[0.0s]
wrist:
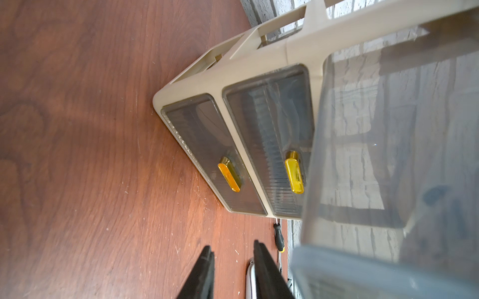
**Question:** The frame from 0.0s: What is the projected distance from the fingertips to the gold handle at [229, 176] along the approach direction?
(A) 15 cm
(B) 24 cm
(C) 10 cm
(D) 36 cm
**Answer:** C

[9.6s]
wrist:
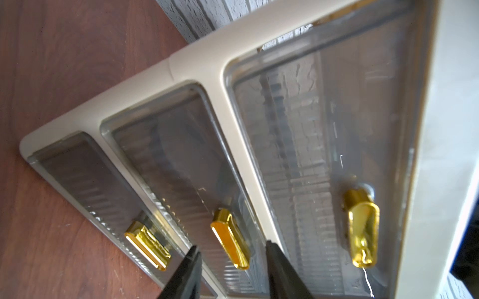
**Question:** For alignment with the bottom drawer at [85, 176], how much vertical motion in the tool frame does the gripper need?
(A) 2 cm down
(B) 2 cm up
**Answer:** B

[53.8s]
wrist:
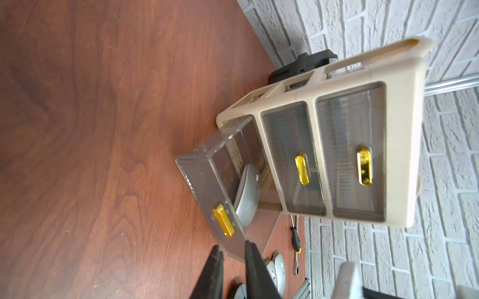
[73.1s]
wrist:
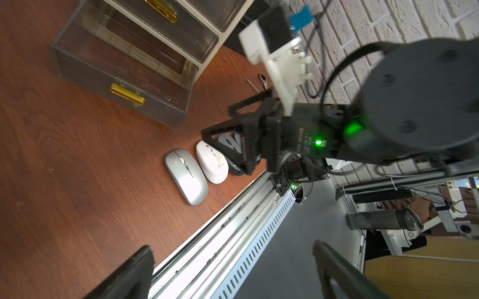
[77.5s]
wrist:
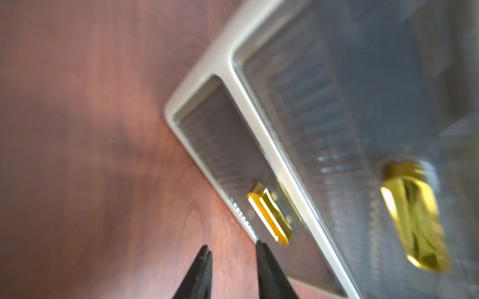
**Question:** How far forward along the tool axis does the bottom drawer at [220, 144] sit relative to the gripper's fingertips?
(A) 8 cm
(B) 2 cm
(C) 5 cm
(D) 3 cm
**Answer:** C

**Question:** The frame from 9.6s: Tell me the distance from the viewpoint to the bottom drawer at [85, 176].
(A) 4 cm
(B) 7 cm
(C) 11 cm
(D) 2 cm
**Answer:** C

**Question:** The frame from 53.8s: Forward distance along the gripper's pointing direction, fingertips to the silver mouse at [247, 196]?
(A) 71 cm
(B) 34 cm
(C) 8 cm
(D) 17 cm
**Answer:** D

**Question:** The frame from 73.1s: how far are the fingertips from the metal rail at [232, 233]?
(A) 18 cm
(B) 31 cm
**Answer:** B

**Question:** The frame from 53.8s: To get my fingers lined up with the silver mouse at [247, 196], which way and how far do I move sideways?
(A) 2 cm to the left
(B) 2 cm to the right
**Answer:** B

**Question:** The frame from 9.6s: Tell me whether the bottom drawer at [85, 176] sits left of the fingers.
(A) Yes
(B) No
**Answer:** A

